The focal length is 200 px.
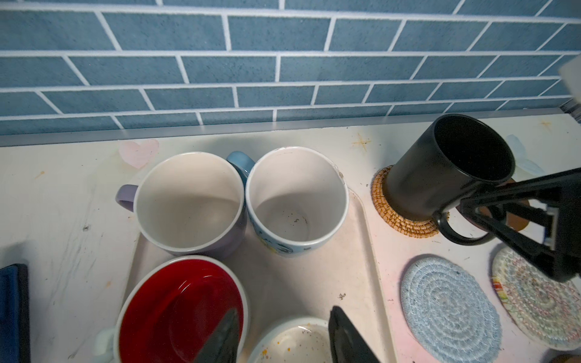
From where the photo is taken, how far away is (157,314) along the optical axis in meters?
0.17

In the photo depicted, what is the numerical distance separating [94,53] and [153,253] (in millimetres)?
230

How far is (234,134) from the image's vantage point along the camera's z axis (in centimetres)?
31.9

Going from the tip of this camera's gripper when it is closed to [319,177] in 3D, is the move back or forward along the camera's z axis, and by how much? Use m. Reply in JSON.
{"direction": "forward", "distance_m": 0.098}

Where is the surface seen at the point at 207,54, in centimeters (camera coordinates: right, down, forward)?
(-9.6, -17.0, 25.7)

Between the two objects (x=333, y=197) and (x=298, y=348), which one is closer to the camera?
(x=333, y=197)

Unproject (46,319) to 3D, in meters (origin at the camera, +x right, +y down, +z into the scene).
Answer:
(-0.237, 0.113, 0.202)

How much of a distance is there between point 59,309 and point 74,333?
0.03m

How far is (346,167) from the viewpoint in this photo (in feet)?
1.02

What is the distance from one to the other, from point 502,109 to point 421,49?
29.6cm

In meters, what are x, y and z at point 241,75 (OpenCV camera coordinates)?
(-0.059, -0.162, 0.286)

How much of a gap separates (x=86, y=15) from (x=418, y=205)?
41.2cm

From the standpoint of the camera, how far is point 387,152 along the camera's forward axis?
1.079ft

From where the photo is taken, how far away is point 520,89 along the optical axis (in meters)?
0.39

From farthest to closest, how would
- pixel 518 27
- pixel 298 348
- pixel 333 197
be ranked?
1. pixel 518 27
2. pixel 298 348
3. pixel 333 197

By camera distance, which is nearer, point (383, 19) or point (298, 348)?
point (298, 348)

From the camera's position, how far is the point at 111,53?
0.24 metres

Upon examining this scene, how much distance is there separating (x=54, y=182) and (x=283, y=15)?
0.35m

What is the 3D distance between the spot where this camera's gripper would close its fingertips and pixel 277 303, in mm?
137

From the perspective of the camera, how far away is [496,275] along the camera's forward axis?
25.2 centimetres

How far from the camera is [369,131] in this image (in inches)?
13.57

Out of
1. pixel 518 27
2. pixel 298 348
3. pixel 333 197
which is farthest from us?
pixel 518 27

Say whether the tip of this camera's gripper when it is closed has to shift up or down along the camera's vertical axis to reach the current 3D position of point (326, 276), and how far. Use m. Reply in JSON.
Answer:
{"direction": "down", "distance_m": 0.034}

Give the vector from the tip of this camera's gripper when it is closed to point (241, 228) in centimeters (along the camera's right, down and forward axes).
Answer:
(-3.7, -2.5, 9.2)

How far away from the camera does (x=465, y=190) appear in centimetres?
20.0

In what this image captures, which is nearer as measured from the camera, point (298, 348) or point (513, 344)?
point (298, 348)

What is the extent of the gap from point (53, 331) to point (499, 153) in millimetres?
481
